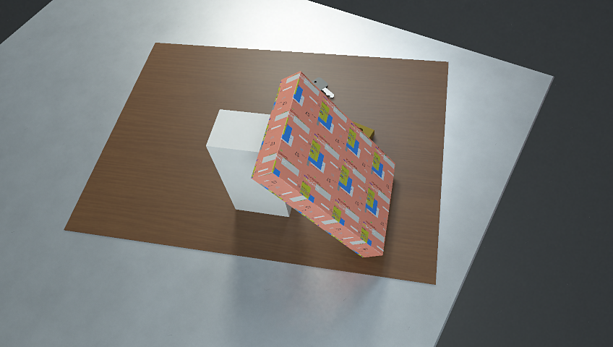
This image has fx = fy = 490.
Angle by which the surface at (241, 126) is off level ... 0 deg
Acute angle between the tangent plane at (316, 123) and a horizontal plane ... 55 deg
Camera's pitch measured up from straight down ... 33 deg
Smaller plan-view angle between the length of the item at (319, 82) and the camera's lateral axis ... 51 deg
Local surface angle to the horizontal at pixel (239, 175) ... 90 deg
